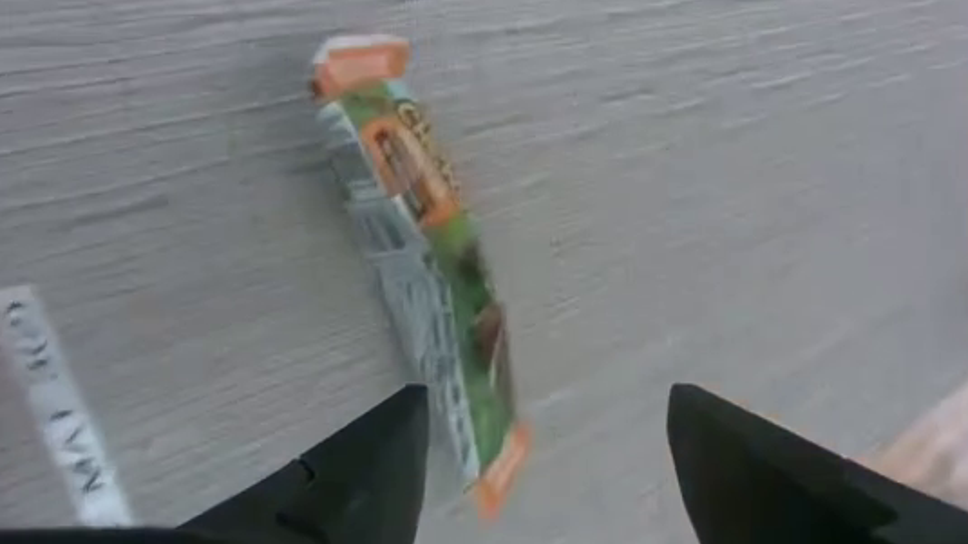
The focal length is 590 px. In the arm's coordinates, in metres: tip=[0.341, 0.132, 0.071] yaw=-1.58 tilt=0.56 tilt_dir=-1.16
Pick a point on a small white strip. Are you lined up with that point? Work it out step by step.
Small white strip: at (60, 411)
Going straight down, the gripper lands at: (420, 344)
Offset right in the picture ≈ -0.085 m
Offset up in the picture ≈ -0.011 m
Picture right, in the arm's axes = (cos(yaw), sin(yaw)) = (cos(-1.58), sin(-1.58)) = (-0.009, -1.000)
Picture up, in the arm's axes = (-sin(yaw), cos(yaw)) = (1.000, -0.009)
Move = offset right × picture right + offset up × picture up = -0.085 × (-0.009, -1.000) + (-0.011) × (1.000, -0.009) = (-0.010, 0.085) m
Target = tip + move = (0.341, 0.132) + (-0.010, 0.085) = (0.331, 0.217) m
Length of the move = √((-0.010)² + 0.085²) = 0.086 m
Lined up (within 0.02 m)? 0.086 ≥ 0.02, so no
